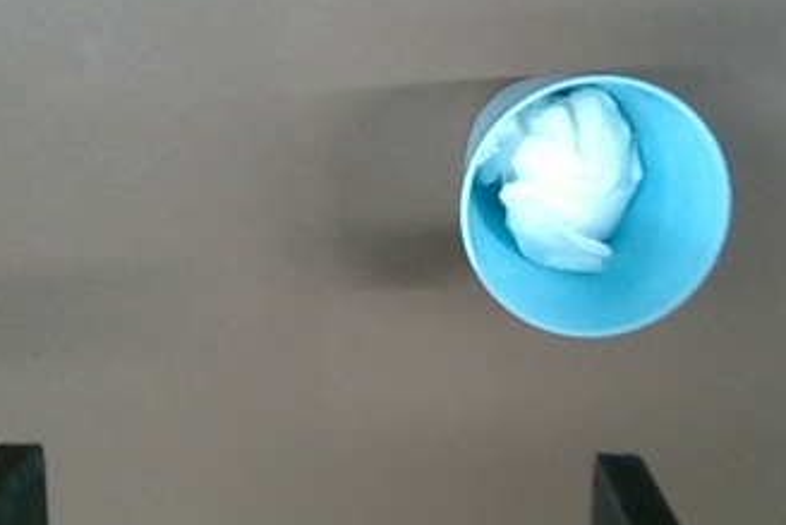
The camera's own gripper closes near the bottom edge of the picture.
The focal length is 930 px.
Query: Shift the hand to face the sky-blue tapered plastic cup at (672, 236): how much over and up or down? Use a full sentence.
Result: To line the gripper up with the sky-blue tapered plastic cup at (672, 236), it should move 10.3 cm to the right and 2.4 cm up.
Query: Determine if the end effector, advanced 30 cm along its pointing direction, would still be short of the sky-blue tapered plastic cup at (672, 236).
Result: No
